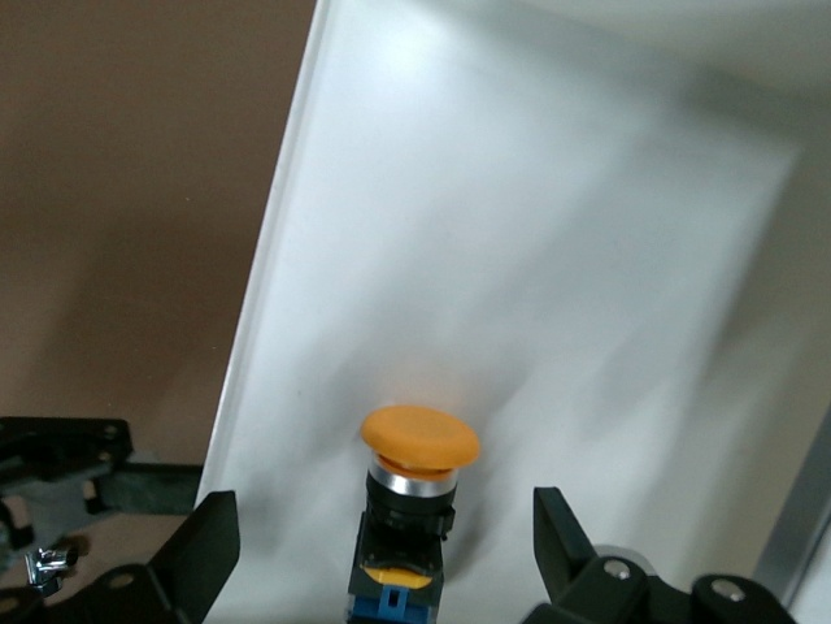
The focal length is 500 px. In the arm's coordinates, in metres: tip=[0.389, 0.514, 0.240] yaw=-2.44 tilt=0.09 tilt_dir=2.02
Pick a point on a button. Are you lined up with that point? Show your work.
Button: at (416, 449)
Where the gripper would land: (385, 495)
Gap right in the image ≈ 0.010 m
Gap up in the image ≈ 0.016 m
Image right, in the arm's axes = (cos(yaw), sin(yaw)) = (cos(-2.44), sin(-2.44)) = (-0.764, -0.645)
Image up, in the arm's axes = (-sin(yaw), cos(yaw)) = (0.645, -0.764)
Move = gap right * image right + gap up * image up = 0.010 * (-0.764, -0.645) + 0.016 * (0.645, -0.764) = (0.003, -0.019) m
New position = tip + move = (0.389, 0.514) + (0.003, -0.019) = (0.392, 0.495) m
Length of the move = sqrt(0.003^2 + (-0.019)^2) = 0.019 m
Lined up (within 0.02 m)? 0.019 < 0.02, so yes
